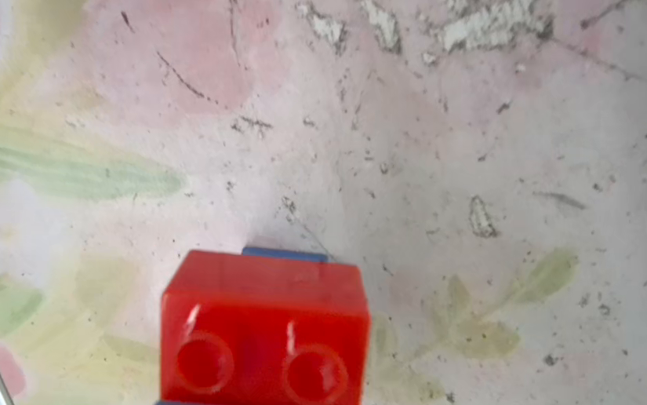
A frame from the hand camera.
**i need the depth for pixel 443,242
(Unit: mm) Roughly is fine. Say it as you would aloud.**
one hundred ninety-nine millimetres

**I'd like the distance from the camera to pixel 536,262. (Unit: mm) Roughly is fine. Say it as you would aloud.**
two hundred two millimetres

**closest to cam between pixel 372,107 and pixel 222,352?**
pixel 222,352

**How far back from the lens is pixel 395,198 in mm? Roughly is fine. Say it as you would aloud.**
one hundred ninety-five millimetres

**Kindly provide the distance between pixel 372,107 and pixel 430,266. (Unit: mm) Roughly is fine. Say it as you would aloud.**
fifty-eight millimetres

**What is the Euclidean distance between pixel 443,242 and pixel 395,198 in mm? Roughly is fine. Say it as you would aloud.**
twenty-three millimetres

**How much distance separates the camera from pixel 527,144 in mm? Roughly is fine. Say it as you would aloud.**
one hundred ninety-three millimetres

